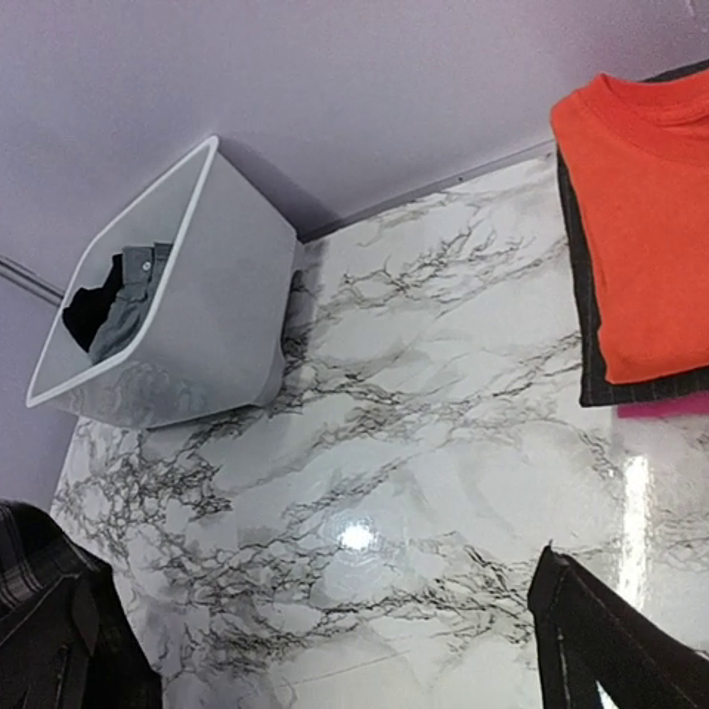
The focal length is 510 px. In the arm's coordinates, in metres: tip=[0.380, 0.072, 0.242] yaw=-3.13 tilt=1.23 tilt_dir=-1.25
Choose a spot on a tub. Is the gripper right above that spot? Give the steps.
Tub: at (229, 296)
Where the gripper would land: (572, 626)
Offset right in the picture ≈ -0.203 m
Offset up in the picture ≈ 0.314 m
Picture right, in the arm's axes = (cos(yaw), sin(yaw)) = (cos(-3.13), sin(-3.13)) = (-1.000, -0.012)
Picture up, in the arm's axes = (-sin(yaw), cos(yaw)) = (0.012, -1.000)
Move = offset right × picture right + offset up × picture up = -0.203 × (-1.000, -0.012) + 0.314 × (0.012, -1.000) = (0.207, -0.312) m
Goal = tip + move = (0.380, 0.072) + (0.207, -0.312) = (0.587, -0.240) m
Length of the move = √(0.207² + (-0.312)²) = 0.374 m
Lined up (within 0.02 m)? 0.374 ≥ 0.02, so no
